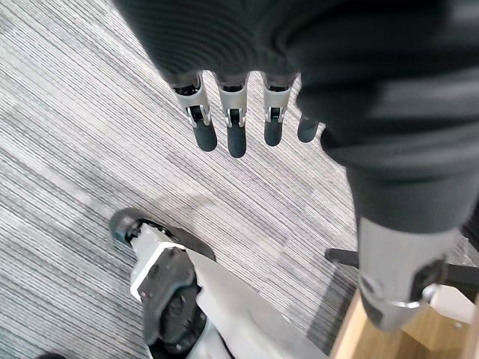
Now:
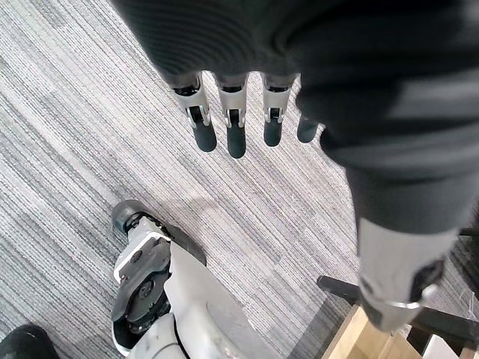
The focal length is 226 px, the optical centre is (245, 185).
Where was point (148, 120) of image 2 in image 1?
[127, 120]
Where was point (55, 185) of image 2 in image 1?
[40, 207]
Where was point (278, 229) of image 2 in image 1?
[280, 212]
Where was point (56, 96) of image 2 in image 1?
[20, 109]
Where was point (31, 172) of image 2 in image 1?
[10, 197]
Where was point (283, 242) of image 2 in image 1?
[287, 224]
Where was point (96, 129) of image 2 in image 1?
[71, 140]
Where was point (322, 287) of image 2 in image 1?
[330, 259]
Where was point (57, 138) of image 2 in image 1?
[31, 156]
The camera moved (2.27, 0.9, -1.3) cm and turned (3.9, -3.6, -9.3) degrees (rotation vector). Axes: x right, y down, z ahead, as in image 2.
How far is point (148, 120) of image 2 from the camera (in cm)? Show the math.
Match in image 1: (127, 120)
Lens distortion: small
Without the rotation = (127, 120) rotated by (-3.9, 3.6, 9.3) degrees = (157, 122)
Disparity in x = 157 − 148 = 9 px, too small to triangulate
Depth ≈ 46.5 cm
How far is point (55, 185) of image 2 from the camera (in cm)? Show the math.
Match in image 1: (40, 207)
Lens distortion: small
Without the rotation = (40, 207) rotated by (-3.9, 3.6, 9.3) degrees = (62, 190)
Disparity in x = 62 − 55 = 7 px, too small to triangulate
Depth ≈ 41.3 cm
